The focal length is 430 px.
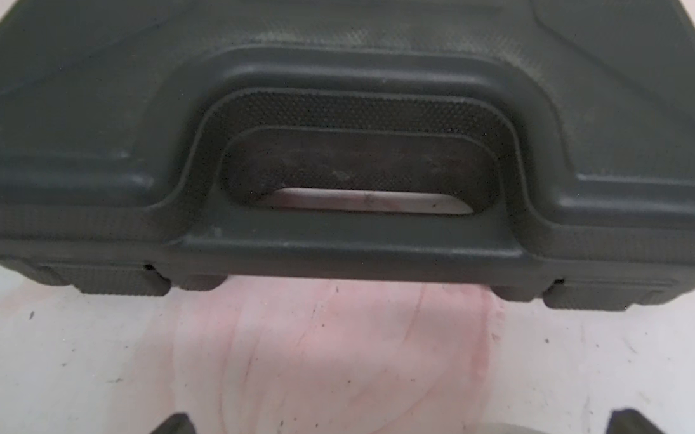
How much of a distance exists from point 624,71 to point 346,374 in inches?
4.86

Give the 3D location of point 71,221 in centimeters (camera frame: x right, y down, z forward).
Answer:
(-6.8, 0.1, 11.7)

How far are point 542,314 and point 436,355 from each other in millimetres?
42

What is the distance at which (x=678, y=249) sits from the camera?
4.03 inches

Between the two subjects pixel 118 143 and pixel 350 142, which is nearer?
pixel 118 143

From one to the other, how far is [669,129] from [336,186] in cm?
10.9

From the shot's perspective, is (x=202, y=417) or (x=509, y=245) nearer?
(x=509, y=245)

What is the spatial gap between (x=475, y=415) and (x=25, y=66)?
160 mm

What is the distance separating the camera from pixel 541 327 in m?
0.145

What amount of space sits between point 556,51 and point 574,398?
4.09 inches

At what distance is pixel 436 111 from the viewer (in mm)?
126

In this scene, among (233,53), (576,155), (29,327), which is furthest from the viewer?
(29,327)

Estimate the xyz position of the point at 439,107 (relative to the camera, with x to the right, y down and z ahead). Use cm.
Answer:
(2.8, -3.1, 12.4)

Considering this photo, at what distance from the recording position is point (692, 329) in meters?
0.140

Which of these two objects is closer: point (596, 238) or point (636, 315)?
point (596, 238)

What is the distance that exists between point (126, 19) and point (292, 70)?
53 millimetres

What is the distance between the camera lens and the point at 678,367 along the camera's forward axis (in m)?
0.135

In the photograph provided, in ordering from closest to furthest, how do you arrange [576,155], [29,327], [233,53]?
[576,155] < [233,53] < [29,327]

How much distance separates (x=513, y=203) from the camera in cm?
11.4

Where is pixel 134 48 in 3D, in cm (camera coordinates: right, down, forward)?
(-5.9, -4.5, 12.8)

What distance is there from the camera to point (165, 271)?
13.8 cm

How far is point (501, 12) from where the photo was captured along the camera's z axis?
0.426 feet

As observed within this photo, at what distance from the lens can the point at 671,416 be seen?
0.421ft
